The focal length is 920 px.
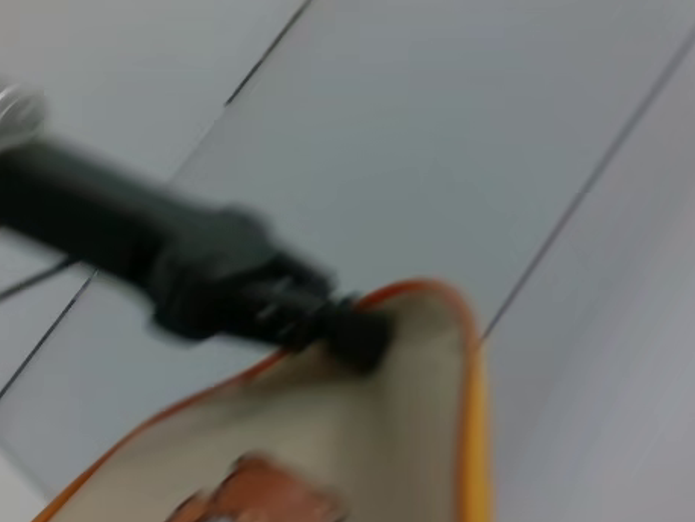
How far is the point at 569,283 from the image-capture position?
0.843 m

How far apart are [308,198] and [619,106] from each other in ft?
1.017

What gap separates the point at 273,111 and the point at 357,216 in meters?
0.140

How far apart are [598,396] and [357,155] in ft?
1.050

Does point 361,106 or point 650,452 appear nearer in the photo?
point 650,452

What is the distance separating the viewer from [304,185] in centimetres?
90.2

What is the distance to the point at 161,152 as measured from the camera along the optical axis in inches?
35.32

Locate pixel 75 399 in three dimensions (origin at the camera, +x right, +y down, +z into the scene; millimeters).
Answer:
(-252, 129, 847)

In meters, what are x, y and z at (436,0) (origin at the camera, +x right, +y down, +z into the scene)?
(0.089, -0.262, 0.934)

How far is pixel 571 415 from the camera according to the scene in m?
0.796

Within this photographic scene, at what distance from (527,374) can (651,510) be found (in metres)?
0.150

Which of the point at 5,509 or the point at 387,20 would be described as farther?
the point at 387,20

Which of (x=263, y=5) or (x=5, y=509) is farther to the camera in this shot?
(x=263, y=5)

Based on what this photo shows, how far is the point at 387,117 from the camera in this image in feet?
2.988

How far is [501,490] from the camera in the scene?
0.782 meters

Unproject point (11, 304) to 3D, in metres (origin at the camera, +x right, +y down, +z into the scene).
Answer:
(-0.311, 0.040, 0.844)

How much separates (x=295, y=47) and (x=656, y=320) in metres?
0.439

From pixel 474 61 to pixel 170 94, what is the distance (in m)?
0.299

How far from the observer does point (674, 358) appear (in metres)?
0.792

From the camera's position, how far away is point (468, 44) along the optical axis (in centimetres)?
92.0

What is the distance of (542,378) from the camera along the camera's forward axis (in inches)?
32.11
